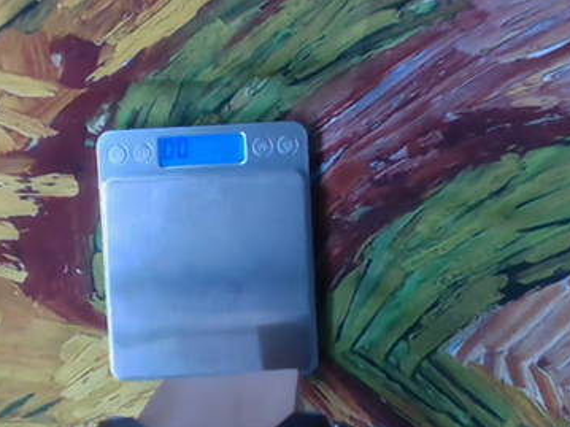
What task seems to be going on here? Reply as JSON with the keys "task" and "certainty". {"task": "unclear; possibly getting ready to weigh something or handle the device on the table", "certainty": "low"}
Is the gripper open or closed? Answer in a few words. Can't tell for sure; it's mostly out of view.
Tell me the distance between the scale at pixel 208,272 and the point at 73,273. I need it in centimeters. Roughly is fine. 7 cm
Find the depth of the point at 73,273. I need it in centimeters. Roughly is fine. 35 cm
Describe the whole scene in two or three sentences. A silver digital scale with a lit blue screen and round buttons lies on a surface with a colorful, painterly pattern of green, dark red, yellow and purple strokes. The scale's metal plate has nothing resting on it. At the bottom edge, a pale, flat-topped shape and some dark parts are partly in view.
